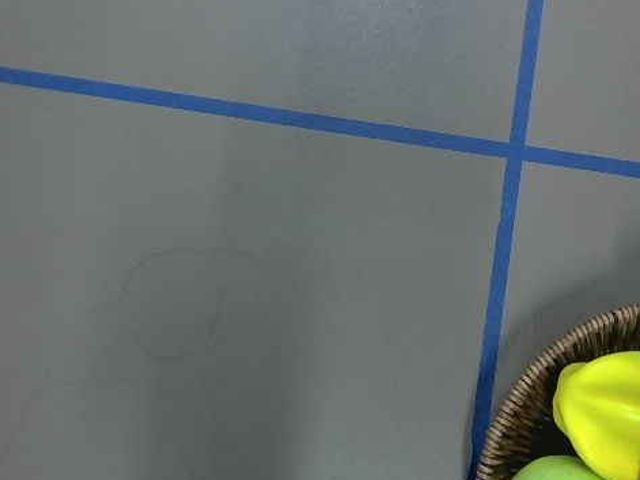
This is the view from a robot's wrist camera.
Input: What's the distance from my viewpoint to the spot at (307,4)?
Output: approx. 40.8 cm
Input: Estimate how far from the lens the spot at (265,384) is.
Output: approx. 38.6 cm
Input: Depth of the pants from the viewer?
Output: I don't see any pants in this image.
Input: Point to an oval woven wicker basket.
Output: (504,435)
